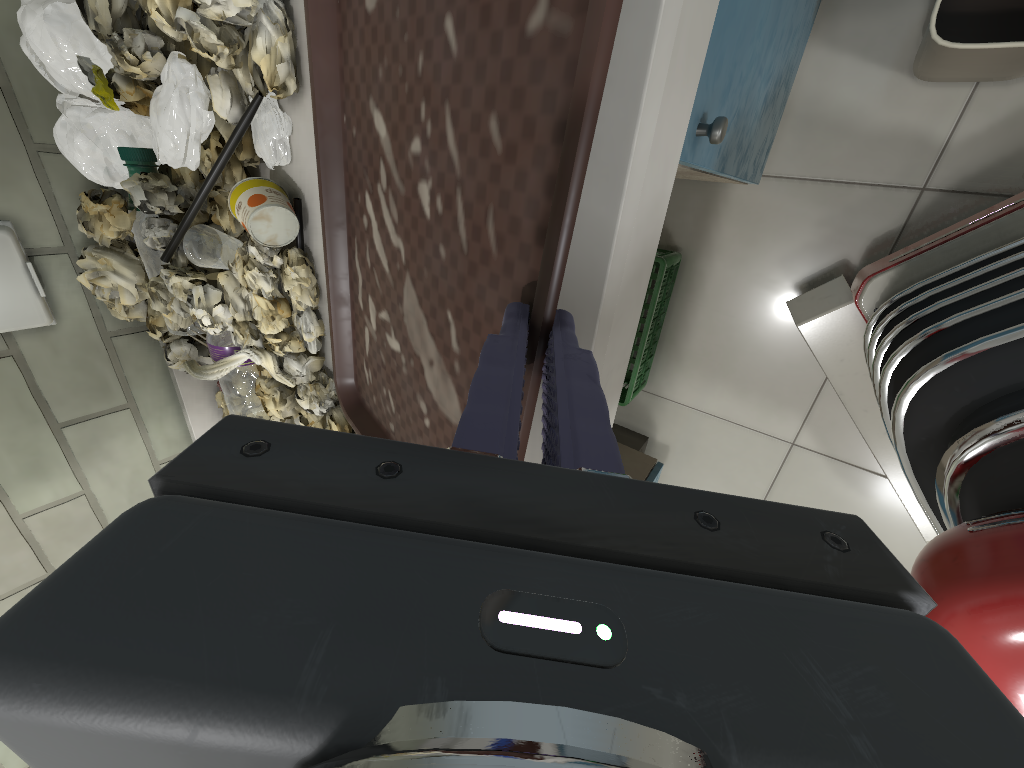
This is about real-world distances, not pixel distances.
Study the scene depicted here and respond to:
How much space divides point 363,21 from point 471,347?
0.235 meters

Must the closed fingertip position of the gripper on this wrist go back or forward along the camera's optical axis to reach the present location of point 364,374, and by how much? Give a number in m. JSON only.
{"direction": "forward", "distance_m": 0.222}

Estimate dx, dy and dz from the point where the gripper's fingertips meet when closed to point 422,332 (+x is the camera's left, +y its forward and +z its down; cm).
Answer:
(8.0, 9.9, -1.0)

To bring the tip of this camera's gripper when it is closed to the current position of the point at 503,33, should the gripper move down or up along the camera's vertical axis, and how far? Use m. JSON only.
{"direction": "up", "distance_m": 0.129}

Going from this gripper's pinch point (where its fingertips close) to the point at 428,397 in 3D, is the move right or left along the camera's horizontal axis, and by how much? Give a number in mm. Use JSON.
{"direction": "left", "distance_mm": 79}

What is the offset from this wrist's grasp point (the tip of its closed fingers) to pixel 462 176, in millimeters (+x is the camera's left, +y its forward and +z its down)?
(40, 21, -88)

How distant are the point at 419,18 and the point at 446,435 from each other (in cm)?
25.8

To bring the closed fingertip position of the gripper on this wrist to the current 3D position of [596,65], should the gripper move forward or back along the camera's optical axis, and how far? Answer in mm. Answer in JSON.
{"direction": "back", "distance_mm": 75}

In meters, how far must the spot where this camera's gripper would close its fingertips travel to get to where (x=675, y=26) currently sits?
0.186

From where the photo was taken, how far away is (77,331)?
501 mm

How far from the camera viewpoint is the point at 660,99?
0.239 meters

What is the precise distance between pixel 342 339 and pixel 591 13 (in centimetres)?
36.8

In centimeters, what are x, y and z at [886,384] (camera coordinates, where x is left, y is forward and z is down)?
(-47.3, 51.1, 0.1)

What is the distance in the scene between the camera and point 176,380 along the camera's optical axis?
23.20 inches

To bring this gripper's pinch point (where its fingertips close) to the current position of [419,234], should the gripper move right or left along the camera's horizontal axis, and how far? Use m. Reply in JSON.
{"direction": "left", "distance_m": 0.076}

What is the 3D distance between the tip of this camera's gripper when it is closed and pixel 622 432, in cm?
116.0

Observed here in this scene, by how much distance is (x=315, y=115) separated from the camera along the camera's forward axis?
1.074 ft

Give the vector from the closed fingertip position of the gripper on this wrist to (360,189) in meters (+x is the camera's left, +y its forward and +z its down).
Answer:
(0.138, 0.130, -0.133)

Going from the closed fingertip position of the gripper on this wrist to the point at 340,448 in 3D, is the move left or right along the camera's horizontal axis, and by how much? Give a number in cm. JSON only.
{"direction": "left", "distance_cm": 4.4}

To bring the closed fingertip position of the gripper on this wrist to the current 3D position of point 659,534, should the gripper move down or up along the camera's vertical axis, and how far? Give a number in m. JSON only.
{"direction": "down", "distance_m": 0.054}
